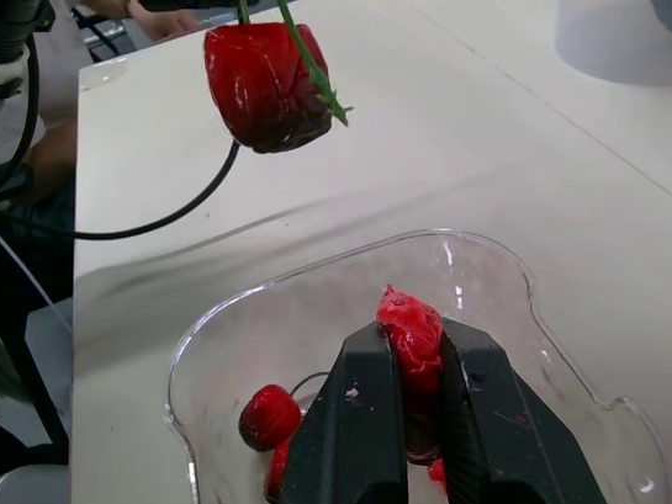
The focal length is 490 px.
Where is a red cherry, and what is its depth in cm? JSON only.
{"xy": [270, 419], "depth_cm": 22.6}
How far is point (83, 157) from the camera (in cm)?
46.7
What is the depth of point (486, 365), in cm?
7.4
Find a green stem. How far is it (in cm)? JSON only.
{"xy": [319, 79], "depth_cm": 11.5}
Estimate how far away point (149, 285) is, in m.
0.34
